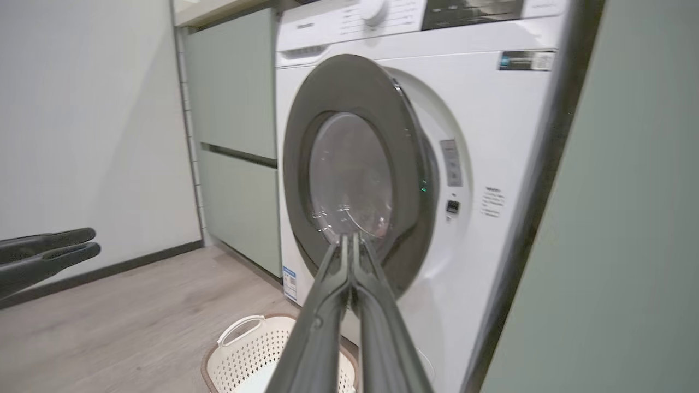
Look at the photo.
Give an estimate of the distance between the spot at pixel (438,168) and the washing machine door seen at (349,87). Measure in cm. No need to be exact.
24 centimetres
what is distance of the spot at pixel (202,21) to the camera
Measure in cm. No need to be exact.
88 centimetres
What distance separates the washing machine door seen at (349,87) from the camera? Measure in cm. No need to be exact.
53 centimetres
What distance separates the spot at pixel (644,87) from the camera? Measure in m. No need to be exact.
0.30 metres
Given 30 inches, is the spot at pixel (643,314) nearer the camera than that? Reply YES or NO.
YES
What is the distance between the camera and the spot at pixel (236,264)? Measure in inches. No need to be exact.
46 inches
